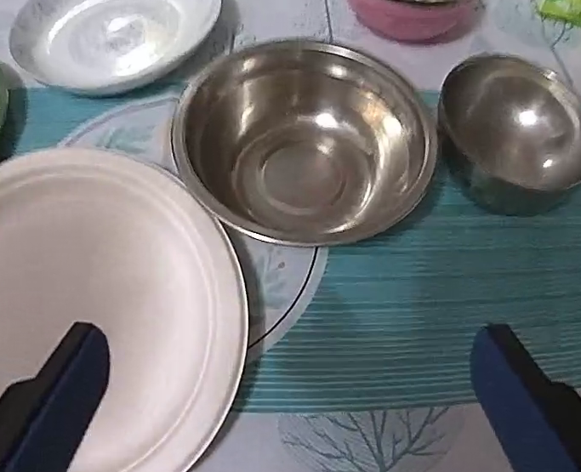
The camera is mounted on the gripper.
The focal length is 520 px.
1. What is the distance between the camera and the floral deep plate near (119, 26)?
The image puts the floral deep plate near (119, 26) at a depth of 0.394 m.
2. Find the distance between pixel (79, 417) and the camera.
The distance from the camera to pixel (79, 417) is 0.093 m.
3. Would you say the patterned plate near (289, 290) or the large steel bowl near (306, 145) is farther from the camera?
Between the large steel bowl near (306, 145) and the patterned plate near (289, 290), the one that lies farther from the camera is the large steel bowl.
4. What distance is pixel (541, 213) from the camera at?
The distance from the camera to pixel (541, 213) is 0.316 m.
